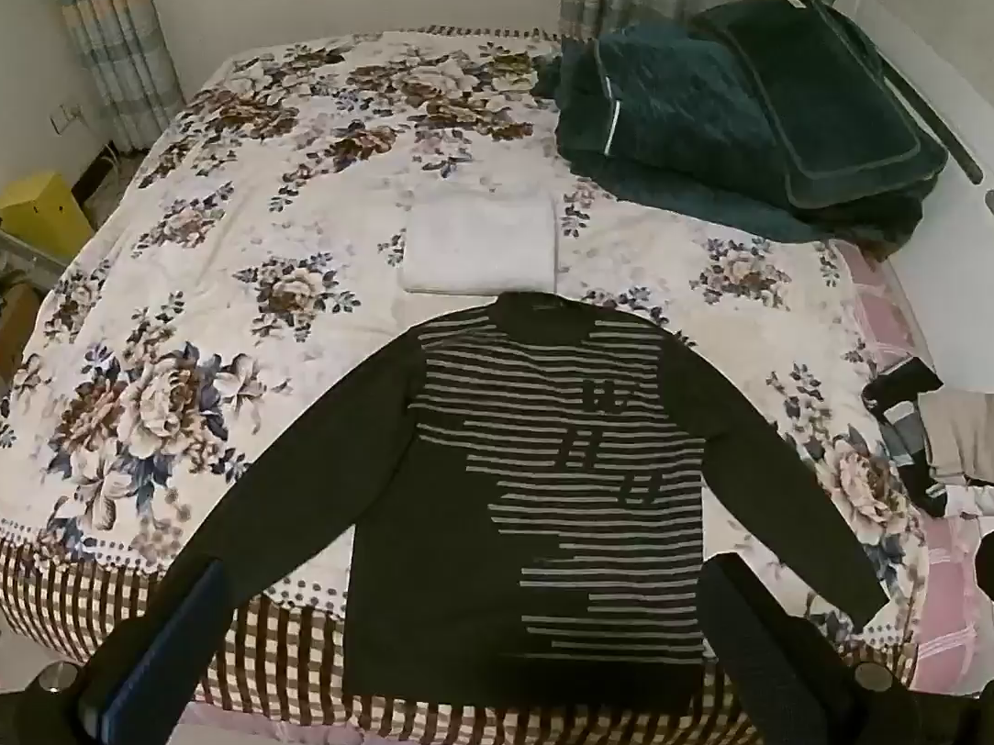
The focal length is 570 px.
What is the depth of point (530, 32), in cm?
145.4
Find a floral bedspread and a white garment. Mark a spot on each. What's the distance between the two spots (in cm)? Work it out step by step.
Floral bedspread: pixel (236, 284), depth: about 95.3 cm
White garment: pixel (470, 243), depth: about 94.0 cm
Offset in the image plane: about 42.7 cm
Depth offset = 95.3 - 94.0 = 1.3 cm
Total distance = sqrt(offset in the image plane^2 + depth offset^2) = sqrt(42.7^2 + 1.3^2) = 42.7 cm
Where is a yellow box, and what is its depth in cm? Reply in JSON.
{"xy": [37, 210], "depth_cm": 138.5}
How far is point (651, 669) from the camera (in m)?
0.625
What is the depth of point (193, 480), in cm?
76.0
